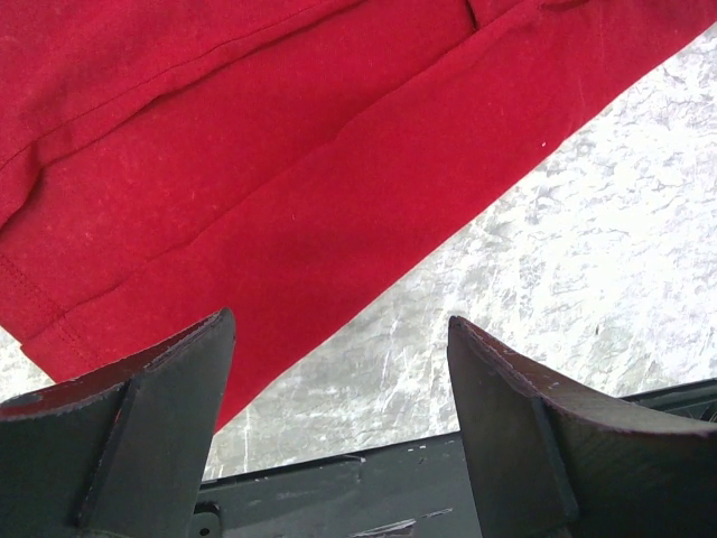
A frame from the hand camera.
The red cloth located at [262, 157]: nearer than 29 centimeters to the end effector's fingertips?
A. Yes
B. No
A
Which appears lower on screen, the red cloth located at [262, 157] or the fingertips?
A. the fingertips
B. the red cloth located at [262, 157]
A
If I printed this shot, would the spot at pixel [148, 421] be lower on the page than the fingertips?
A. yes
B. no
A
